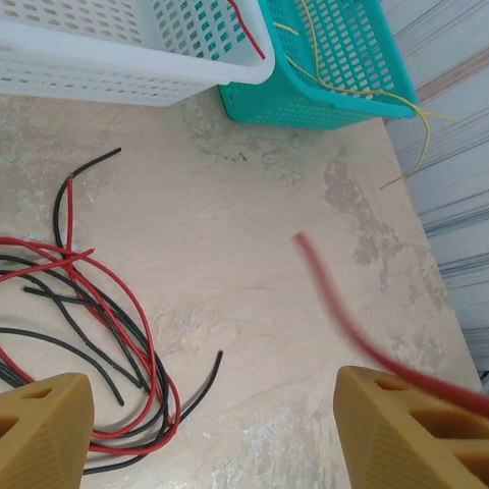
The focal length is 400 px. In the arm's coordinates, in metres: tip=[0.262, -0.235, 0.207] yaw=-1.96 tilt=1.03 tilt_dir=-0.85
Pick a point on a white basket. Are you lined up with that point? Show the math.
White basket: pixel (123, 51)
Where the gripper would land if lowered vertically: (16, 403)
Error right in the image ~ -0.004 m
Error up in the image ~ 0.182 m
Image right, in the arm's axes = (cos(yaw), sin(yaw)) = (cos(-1.96), sin(-1.96)) = (-0.379, -0.925)
Image up, in the arm's axes = (-sin(yaw), cos(yaw)) = (0.925, -0.379)
Move = error right * image right + error up * image up = -0.004 * (-0.379, -0.925) + 0.182 * (0.925, -0.379) = (0.170, -0.065) m
Target = tip + move = (0.262, -0.235) + (0.170, -0.065) = (0.432, -0.300) m
Length of the move = sqrt(0.170**2 + (-0.065)**2) = 0.182 m
Lined up (within 0.02 m)? 0.182 >= 0.02, so no
